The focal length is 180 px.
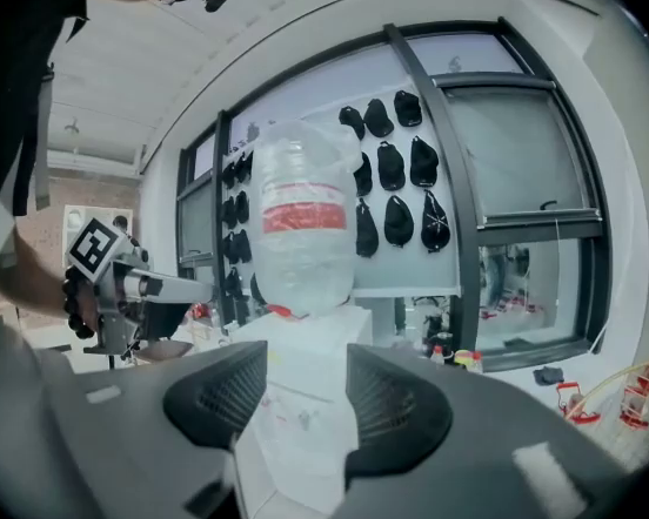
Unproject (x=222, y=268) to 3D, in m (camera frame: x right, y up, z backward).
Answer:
(-0.877, -0.079, -1.388)

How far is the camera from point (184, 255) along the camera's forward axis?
1748 millimetres

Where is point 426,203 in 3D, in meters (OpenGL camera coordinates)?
(0.512, 0.275, -0.812)

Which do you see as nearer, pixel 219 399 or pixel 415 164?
pixel 219 399

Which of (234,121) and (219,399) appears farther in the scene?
(234,121)

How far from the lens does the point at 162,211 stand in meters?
1.60

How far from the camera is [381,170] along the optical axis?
0.88m

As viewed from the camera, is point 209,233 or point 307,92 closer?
point 307,92

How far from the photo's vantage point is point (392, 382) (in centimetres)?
7.8

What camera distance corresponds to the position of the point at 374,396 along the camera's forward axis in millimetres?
91

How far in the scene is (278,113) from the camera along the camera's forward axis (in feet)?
3.87

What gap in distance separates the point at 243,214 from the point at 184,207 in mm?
1171

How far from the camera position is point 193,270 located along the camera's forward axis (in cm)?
170.2

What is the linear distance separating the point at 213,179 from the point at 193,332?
4.677 ft

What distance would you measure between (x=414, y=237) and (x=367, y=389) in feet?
2.97

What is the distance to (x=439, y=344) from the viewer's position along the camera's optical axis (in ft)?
2.22

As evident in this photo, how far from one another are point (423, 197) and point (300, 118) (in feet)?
3.40
